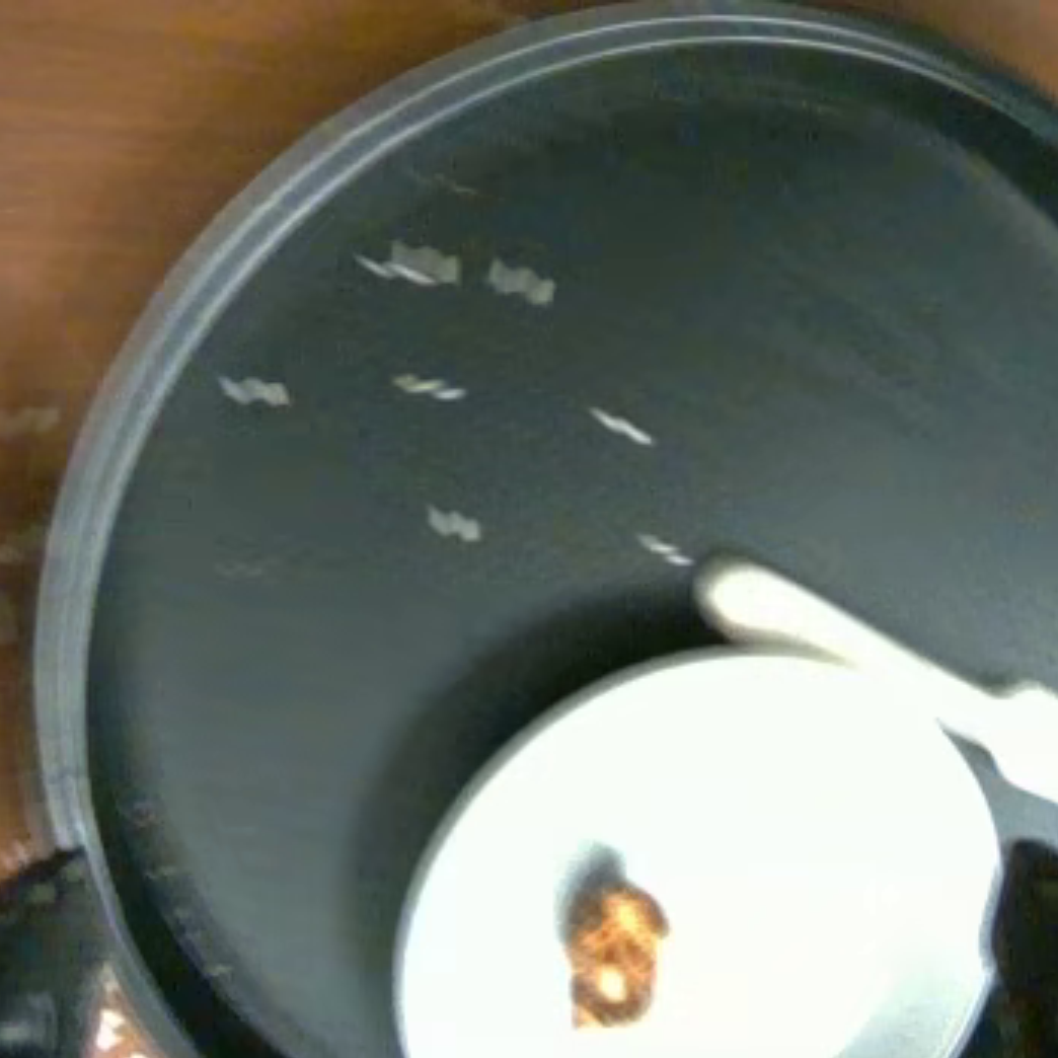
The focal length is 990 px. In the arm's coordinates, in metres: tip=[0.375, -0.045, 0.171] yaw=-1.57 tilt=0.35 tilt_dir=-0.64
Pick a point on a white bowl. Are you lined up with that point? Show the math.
White bowl: at (773, 791)
Spot straight below the gripper: (411, 560)
Error right in the picture: about 0.109 m
Error up in the picture: about -0.077 m
Picture right, in the arm's axes = (cos(yaw), sin(yaw)) = (cos(-1.57), sin(-1.57)) = (0.001, -1.000)
Picture up, in the arm's axes = (-sin(yaw), cos(yaw)) = (1.000, 0.001)
Move = error right * picture right + error up * picture up = 0.109 * (0.001, -1.000) + (-0.077) * (1.000, 0.001) = (-0.077, -0.109) m
Target = tip + move = (0.375, -0.045) + (-0.077, -0.109) = (0.298, -0.154) m
Distance to move = sqrt((-0.077)^2 + (-0.109)^2) = 0.133 m
Lined up (within 0.02 m)? 0.133 >= 0.02, so no
